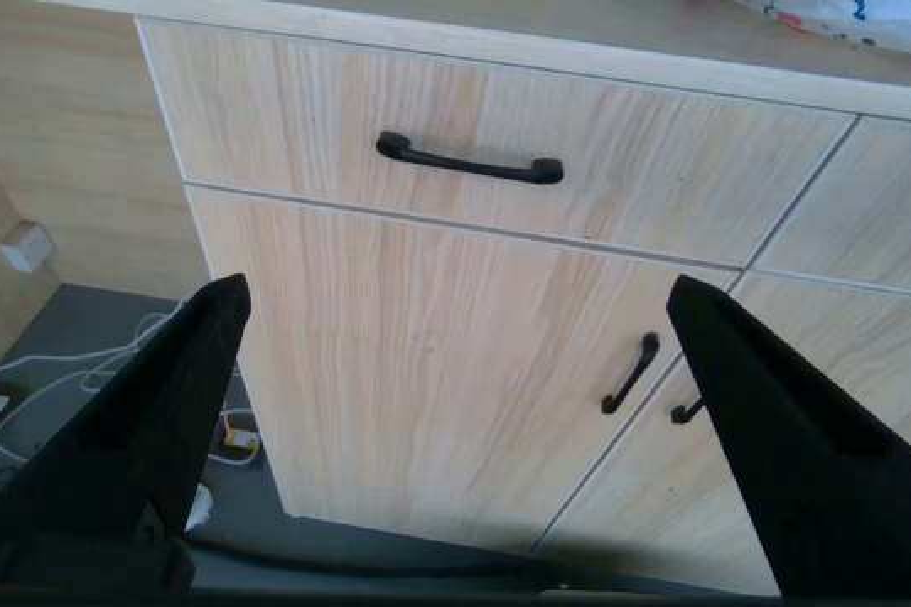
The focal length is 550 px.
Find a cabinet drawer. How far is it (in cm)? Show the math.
Position in the image: (687, 162)
Endpoints: (162, 101), (799, 190)
Span in pixels = √((799 - 162)² + (190 - 101)²) = 643 px
Actual span ≈ 44.6 cm
Distance from the camera = focal length · actual span / span in pixels = 550 · 44.6 / 643 = 38.1 cm
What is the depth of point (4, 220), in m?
1.031
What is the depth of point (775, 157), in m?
0.359
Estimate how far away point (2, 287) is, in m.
1.076
